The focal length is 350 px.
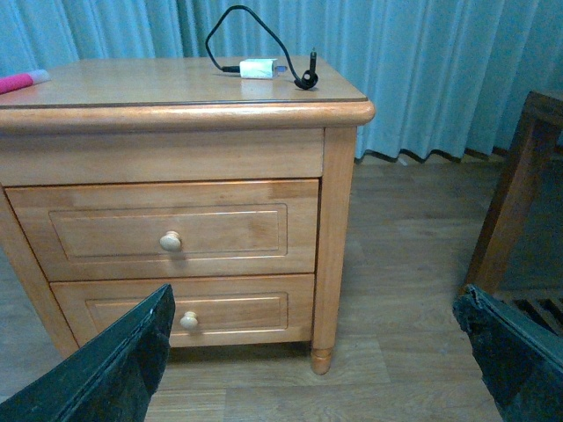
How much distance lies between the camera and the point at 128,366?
0.255 ft

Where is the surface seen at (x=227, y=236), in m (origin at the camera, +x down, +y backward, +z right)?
(0.027, -0.457, -0.071)

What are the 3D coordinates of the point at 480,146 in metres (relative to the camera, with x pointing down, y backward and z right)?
(-0.286, -1.436, 0.822)

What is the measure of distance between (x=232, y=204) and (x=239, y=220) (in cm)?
2.4

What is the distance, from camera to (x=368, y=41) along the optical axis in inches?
48.43

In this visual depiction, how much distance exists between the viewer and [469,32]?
122.6cm

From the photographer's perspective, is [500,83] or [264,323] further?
[500,83]

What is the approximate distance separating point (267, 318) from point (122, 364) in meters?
0.488

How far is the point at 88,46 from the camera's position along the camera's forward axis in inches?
42.43

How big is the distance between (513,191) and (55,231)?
0.688 m

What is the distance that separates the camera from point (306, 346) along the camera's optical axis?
696 millimetres

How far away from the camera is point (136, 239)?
452mm

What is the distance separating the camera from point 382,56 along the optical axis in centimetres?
124.7

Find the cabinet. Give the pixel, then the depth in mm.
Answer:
(339,229), 462 mm

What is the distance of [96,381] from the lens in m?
0.067

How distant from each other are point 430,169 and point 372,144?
0.252m

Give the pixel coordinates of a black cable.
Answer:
(272, 34)

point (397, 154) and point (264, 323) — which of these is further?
point (397, 154)

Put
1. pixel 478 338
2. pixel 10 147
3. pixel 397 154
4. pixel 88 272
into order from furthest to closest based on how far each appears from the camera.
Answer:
pixel 397 154 > pixel 88 272 > pixel 10 147 > pixel 478 338
